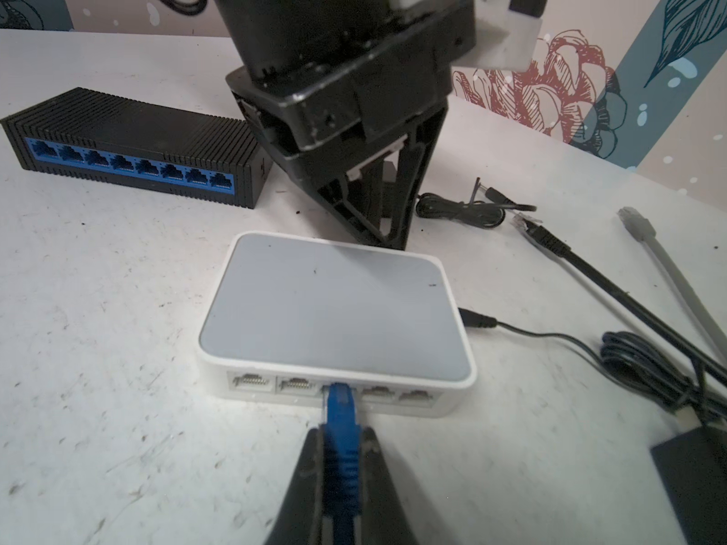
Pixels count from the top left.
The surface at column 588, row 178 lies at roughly 36.0 cm from the camera.
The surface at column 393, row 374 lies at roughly 10.6 cm from the camera.
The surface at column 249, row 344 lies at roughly 10.3 cm from the camera.
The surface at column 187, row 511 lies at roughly 8.8 cm from the camera.
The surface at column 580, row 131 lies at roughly 46.7 cm from the camera.
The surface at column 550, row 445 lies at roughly 13.0 cm from the camera.
